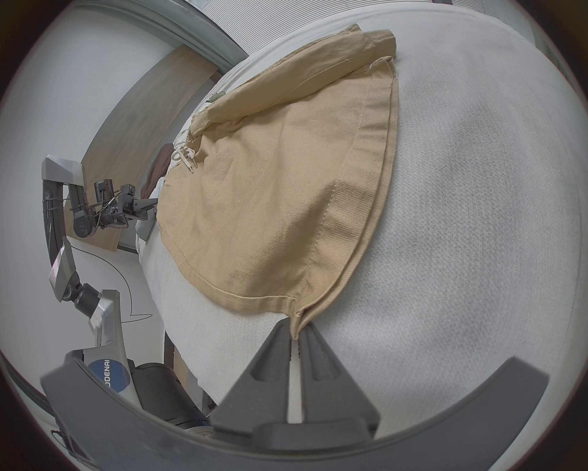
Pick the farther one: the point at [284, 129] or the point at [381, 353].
The point at [284, 129] is further.

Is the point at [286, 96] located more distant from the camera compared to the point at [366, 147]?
Yes

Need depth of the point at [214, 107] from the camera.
It's about 7.2 inches away.

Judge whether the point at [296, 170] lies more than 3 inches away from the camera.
Yes

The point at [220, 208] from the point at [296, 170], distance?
My estimate is 4.3 inches.

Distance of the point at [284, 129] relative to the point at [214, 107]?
About 6.0 inches.

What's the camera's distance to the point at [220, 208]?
6.7 inches.

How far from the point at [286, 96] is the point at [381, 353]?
Best guess: 9.5 inches.

